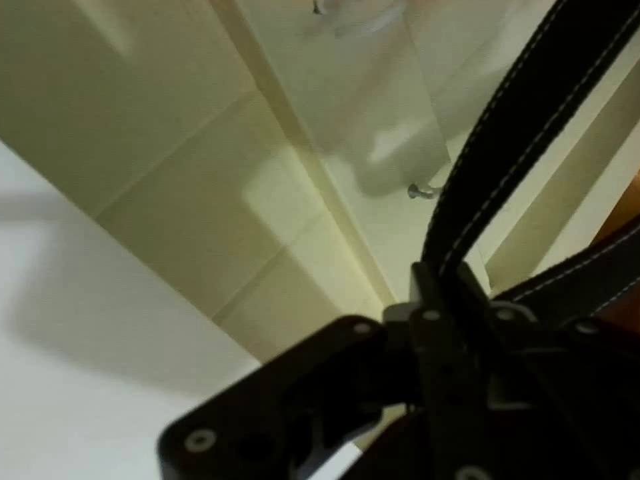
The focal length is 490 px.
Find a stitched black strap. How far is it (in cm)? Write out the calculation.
Pixel: (587, 27)
Endpoints: (492, 97), (551, 140)
Apparent size = √((551 − 492)² + (140 − 97)²) = 73 px
Actual size ≈ 2.1 cm
Depth = focal length × actual size / apparent size = 490 × 2.1 / 73 = 14.1 cm
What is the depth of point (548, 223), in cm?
46.2
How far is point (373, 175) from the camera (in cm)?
28.9
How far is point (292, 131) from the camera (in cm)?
25.6
